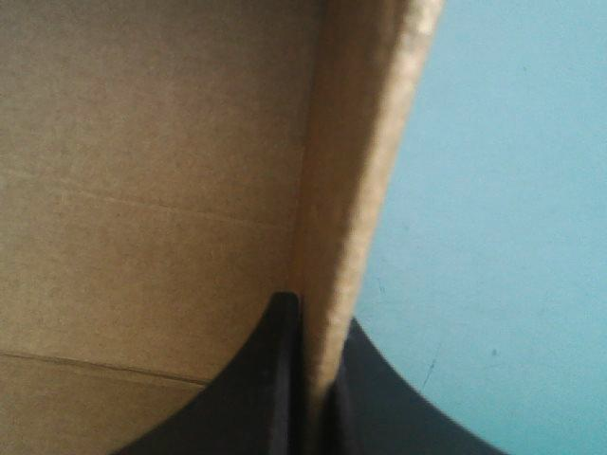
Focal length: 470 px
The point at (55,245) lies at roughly 19.2 centimeters from the camera.
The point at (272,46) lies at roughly 18.1 centimeters from the camera.
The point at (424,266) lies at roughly 27.6 centimeters from the camera.
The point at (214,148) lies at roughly 18.8 centimeters from the camera.
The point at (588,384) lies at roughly 27.6 centimeters from the camera.
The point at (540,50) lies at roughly 28.3 centimeters from the camera.
